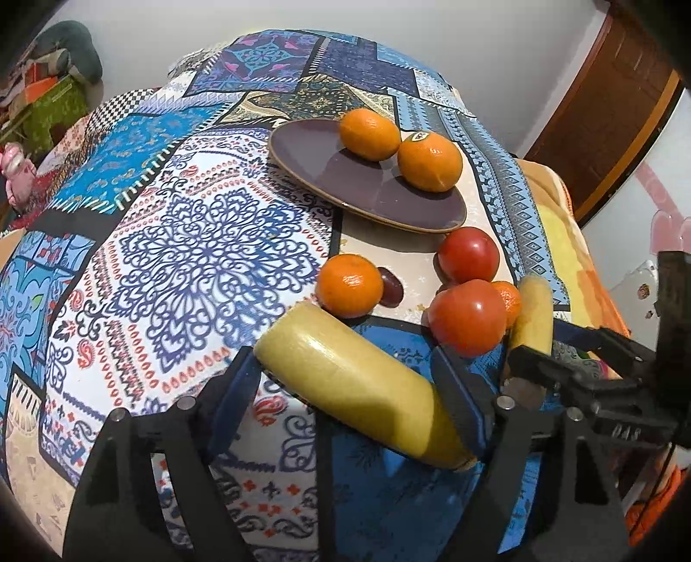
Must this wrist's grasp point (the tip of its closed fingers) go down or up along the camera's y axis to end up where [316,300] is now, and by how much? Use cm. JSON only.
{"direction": "up", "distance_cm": 2.3}

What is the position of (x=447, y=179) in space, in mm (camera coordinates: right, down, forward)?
(96, -95, 228)

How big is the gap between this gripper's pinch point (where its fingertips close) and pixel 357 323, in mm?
19

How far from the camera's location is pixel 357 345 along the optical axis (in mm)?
108

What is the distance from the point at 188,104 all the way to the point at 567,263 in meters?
0.589

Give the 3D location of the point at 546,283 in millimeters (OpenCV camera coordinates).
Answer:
(165, 3, 174)

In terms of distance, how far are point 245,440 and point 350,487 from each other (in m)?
0.047

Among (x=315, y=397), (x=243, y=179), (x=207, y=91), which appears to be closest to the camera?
(x=315, y=397)

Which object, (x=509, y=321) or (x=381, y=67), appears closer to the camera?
(x=509, y=321)

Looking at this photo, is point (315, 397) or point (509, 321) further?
point (509, 321)

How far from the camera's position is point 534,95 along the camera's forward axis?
1.258 meters

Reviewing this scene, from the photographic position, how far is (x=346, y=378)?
0.098m

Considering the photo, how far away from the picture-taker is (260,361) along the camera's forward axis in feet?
0.348

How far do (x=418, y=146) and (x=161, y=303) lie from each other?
0.783 ft

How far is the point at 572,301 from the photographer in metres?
0.221

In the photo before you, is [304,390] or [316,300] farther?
[316,300]

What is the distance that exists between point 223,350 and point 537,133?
2496 mm

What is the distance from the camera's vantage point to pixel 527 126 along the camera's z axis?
1.545 metres

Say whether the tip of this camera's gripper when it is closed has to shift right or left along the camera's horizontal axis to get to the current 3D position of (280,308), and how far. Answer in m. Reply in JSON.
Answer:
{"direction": "left", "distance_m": 0.034}

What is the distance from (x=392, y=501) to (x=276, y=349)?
83mm

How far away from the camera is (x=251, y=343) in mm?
119

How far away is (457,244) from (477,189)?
159 millimetres

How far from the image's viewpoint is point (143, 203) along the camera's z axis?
0.515 ft

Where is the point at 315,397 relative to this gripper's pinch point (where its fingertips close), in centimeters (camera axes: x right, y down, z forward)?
(-1.2, 1.3, -3.1)

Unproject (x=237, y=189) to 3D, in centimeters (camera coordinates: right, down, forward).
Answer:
(-8.6, -7.0, 18.9)

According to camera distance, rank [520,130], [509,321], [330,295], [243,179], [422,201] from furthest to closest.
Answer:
[520,130] > [422,201] > [243,179] > [509,321] > [330,295]

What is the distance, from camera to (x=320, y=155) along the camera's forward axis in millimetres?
230
